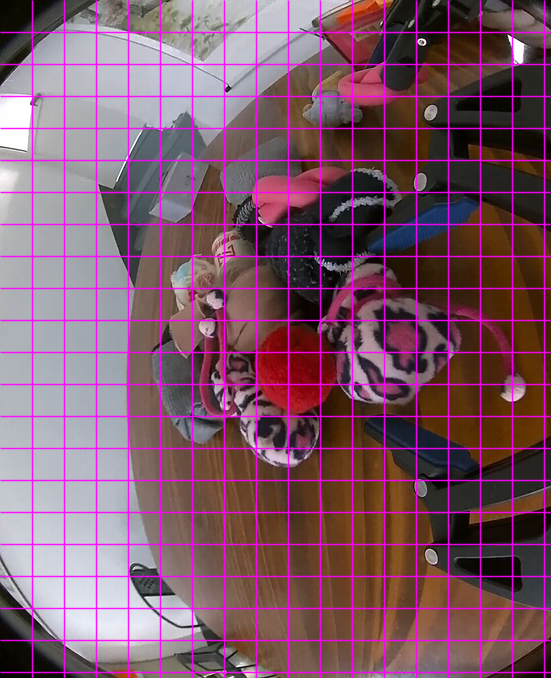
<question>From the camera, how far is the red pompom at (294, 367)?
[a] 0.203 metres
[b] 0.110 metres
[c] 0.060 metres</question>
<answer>[b]</answer>
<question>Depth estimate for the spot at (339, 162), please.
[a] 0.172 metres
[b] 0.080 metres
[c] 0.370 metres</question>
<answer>[a]</answer>
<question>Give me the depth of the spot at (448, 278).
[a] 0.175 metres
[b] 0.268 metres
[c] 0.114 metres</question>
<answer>[c]</answer>
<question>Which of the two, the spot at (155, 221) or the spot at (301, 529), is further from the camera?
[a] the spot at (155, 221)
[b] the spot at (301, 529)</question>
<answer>[a]</answer>
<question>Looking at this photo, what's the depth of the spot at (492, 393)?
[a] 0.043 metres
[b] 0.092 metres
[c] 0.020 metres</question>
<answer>[b]</answer>
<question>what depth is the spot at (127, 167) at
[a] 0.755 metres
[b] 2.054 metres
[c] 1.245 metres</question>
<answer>[c]</answer>
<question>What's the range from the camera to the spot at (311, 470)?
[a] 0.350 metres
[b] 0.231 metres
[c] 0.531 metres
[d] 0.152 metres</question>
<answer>[d]</answer>
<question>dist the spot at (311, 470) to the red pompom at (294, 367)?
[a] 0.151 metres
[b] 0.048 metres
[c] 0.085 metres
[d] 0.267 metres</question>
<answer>[c]</answer>
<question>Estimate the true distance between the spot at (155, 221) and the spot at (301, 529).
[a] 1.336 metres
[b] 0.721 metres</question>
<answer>[b]</answer>
